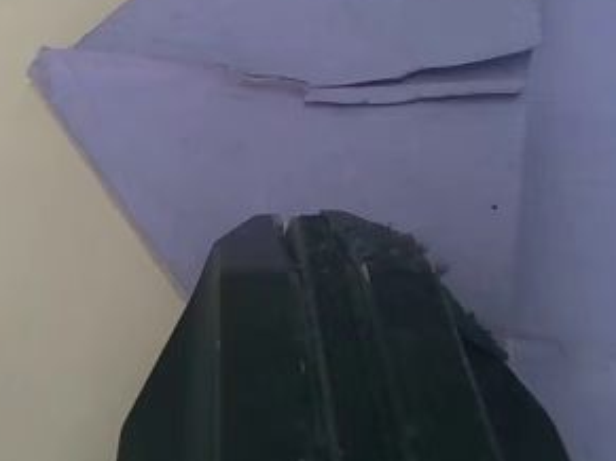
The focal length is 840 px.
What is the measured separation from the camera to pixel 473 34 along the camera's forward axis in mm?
113

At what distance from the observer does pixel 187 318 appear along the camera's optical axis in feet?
0.24

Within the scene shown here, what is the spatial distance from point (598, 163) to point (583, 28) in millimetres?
21

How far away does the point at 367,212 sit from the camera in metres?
0.10

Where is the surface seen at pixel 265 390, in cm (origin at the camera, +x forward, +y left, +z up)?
(6.1, 0.3, -1.2)

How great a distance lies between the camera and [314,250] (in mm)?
76

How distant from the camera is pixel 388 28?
0.376 feet

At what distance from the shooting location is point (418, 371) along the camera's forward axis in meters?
0.06

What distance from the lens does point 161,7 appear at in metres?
0.12

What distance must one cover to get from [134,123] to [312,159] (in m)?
0.03

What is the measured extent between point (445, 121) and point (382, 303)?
45 mm

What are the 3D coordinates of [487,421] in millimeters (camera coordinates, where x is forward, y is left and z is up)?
(62, -13, -14)

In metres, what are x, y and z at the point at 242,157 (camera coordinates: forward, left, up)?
(0.107, 0.009, 0.010)

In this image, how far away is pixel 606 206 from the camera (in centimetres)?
10.0

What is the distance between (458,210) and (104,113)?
50mm

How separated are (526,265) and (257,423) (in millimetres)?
49

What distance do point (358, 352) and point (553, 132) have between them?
2.06 inches

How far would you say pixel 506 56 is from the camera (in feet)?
0.36
